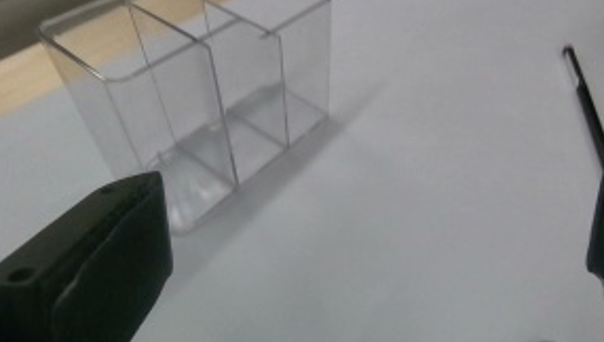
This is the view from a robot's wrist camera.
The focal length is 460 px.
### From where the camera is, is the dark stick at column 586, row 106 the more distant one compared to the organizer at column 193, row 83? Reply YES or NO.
YES.

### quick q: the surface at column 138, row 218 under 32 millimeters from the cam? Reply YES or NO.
NO.

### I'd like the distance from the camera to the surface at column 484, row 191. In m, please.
I'd estimate 0.257 meters.

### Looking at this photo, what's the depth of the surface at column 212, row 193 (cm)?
About 24.6 centimeters from the camera.

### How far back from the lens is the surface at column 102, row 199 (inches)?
Depth: 3.1 inches.

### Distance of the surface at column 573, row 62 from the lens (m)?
Roughly 0.328 meters from the viewpoint.

